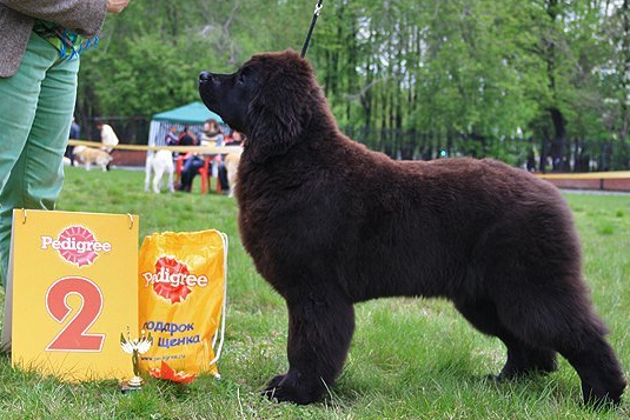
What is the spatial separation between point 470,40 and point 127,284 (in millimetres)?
26355

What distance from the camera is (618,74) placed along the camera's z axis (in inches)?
1226

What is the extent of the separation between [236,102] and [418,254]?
111 centimetres

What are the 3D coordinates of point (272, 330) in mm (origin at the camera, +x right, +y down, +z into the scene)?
(-254, 718, 4247)

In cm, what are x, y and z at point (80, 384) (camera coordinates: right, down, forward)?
(-99, 74, 299)

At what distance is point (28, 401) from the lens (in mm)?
2658

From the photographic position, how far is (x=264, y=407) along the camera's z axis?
2951mm

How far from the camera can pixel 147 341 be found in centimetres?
306

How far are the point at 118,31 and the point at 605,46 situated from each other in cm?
2301

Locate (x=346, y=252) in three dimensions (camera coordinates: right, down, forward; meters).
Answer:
(0.14, 0.19, 3.15)

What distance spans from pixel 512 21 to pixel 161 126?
14.3 metres

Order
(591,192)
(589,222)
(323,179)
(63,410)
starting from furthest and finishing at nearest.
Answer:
(591,192) > (589,222) > (323,179) > (63,410)

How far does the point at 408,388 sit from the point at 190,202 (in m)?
7.76

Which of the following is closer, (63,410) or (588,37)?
(63,410)

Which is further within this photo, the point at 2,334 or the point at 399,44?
the point at 399,44

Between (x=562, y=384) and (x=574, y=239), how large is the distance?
778 mm

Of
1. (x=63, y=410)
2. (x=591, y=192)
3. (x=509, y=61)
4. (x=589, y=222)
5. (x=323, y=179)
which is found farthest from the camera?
(x=509, y=61)

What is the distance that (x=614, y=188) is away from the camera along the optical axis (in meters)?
26.4

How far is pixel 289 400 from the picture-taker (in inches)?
121

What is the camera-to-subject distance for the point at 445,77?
28657 millimetres

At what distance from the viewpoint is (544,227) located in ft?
10.2

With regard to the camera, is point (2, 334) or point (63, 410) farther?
point (2, 334)

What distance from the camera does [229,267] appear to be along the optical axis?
5511 millimetres
